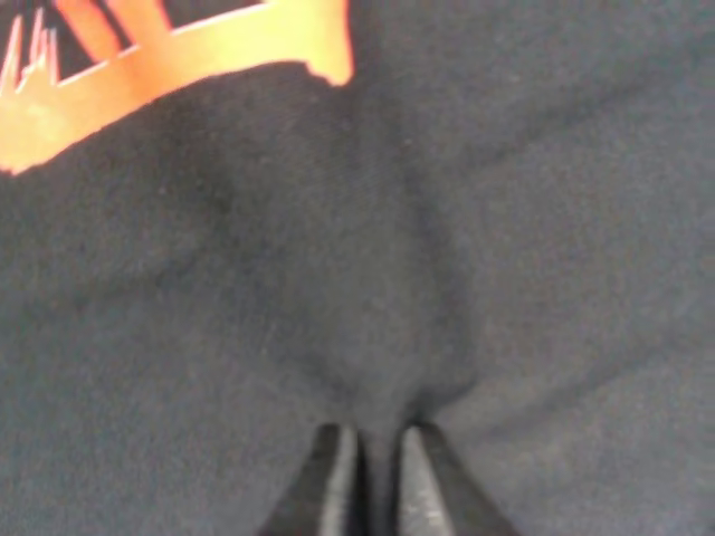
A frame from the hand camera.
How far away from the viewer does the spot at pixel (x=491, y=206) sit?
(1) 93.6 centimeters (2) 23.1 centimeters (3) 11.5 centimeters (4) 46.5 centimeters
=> (3)
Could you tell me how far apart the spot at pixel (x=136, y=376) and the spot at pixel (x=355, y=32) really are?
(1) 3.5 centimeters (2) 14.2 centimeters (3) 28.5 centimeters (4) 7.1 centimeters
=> (4)
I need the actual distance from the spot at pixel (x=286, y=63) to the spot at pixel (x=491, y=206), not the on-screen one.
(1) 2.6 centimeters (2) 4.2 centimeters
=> (2)
